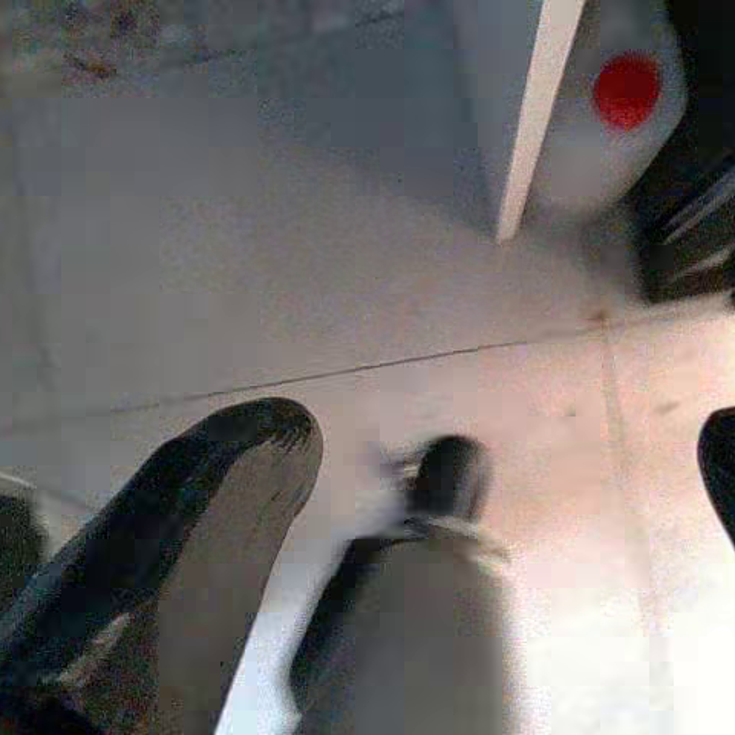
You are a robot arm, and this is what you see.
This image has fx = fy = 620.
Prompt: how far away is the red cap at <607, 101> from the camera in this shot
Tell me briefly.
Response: Seen from the camera, the red cap at <607, 101> lies at a depth of 44.0 centimetres.

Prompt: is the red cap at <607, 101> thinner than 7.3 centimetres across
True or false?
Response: True.

